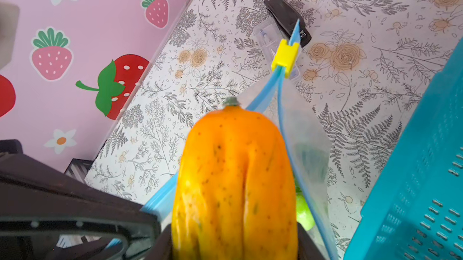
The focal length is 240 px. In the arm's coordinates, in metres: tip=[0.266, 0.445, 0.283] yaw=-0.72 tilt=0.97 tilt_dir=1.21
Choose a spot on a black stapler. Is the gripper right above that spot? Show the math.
Black stapler: pixel (285, 15)
Where the gripper would land: (231, 237)
Error right in the picture ≈ -0.014 m, after correcting for the viewing angle (in raw pixels, the point is right of the landing spot)
Error up in the picture ≈ 0.279 m
Picture right, in the arm's axes = (cos(yaw), sin(yaw)) = (cos(-0.72), sin(-0.72)) = (0.752, -0.659)
Picture up, in the arm's axes = (-sin(yaw), cos(yaw)) = (0.659, 0.752)
Move = error right × picture right + error up × picture up = -0.014 × (0.752, -0.659) + 0.279 × (0.659, 0.752) = (0.173, 0.219) m
New position = tip + move = (0.266, 0.445) + (0.173, 0.219) = (0.439, 0.664) m
Length of the move = √(0.173² + 0.219²) = 0.279 m
Lined up (within 0.02 m)? 0.279 ≥ 0.02, so no
